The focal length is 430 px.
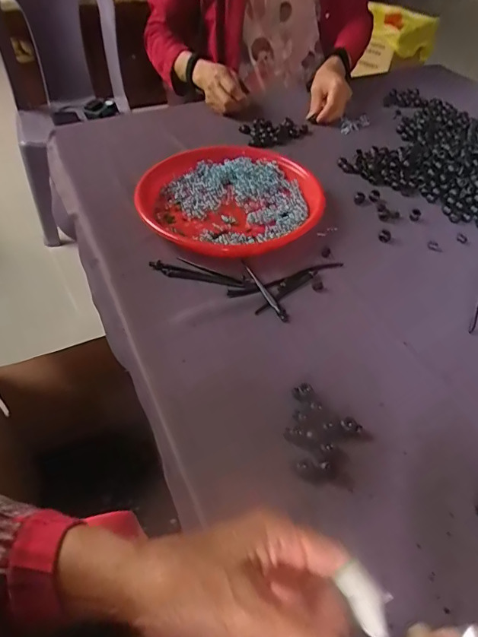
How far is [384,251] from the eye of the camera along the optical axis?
56.4cm

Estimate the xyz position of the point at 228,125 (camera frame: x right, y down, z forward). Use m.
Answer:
(-0.019, -0.365, 0.820)

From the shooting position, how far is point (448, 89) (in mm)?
910

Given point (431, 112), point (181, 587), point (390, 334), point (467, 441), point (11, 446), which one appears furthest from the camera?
point (431, 112)

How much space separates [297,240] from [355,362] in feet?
0.621

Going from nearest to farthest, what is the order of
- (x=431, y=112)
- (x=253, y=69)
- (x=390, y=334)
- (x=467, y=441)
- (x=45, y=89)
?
1. (x=467, y=441)
2. (x=390, y=334)
3. (x=431, y=112)
4. (x=253, y=69)
5. (x=45, y=89)

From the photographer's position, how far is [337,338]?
1.534ft

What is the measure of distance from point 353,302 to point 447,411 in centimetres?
16.0

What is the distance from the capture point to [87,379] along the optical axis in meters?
0.752

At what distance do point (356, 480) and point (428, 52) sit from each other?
181.9 centimetres

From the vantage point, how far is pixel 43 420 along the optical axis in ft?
2.521

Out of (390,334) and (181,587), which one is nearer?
(181,587)

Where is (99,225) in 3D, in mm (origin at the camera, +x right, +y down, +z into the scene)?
(-209, -140, 650)

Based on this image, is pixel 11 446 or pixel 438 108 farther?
pixel 438 108

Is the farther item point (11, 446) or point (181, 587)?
point (11, 446)

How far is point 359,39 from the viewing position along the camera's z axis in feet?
3.087

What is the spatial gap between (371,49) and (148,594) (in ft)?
5.976

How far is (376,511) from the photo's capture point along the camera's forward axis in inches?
13.45

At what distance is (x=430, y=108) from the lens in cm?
86.1

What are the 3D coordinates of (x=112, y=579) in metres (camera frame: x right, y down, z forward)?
(-0.068, 0.139, 0.232)

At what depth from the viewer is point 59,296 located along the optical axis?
152.4cm

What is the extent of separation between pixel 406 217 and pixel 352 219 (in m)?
0.079

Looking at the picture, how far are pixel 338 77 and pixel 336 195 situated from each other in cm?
31.7
